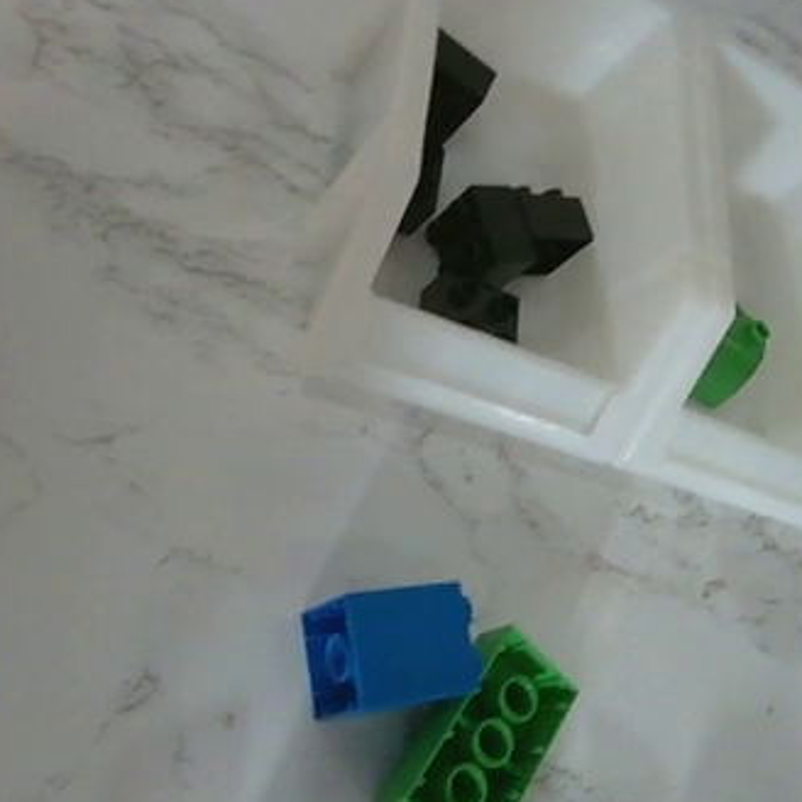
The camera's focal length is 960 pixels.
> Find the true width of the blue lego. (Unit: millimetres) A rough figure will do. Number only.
31
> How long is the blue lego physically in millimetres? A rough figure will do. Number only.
47
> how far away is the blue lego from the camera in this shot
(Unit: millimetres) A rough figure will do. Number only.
261
